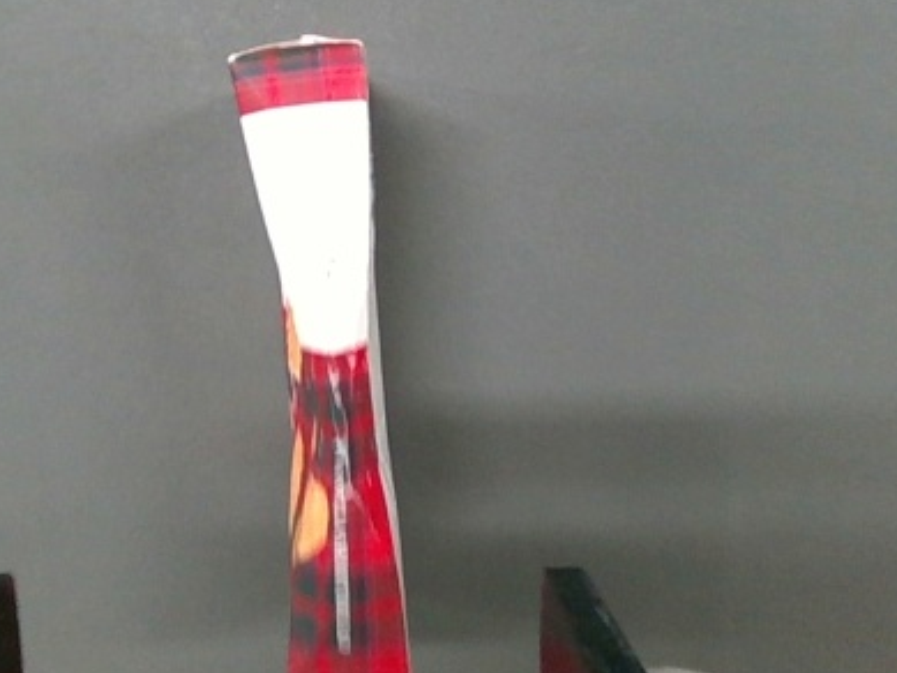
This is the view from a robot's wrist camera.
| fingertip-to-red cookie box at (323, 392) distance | 11.9 centimetres |
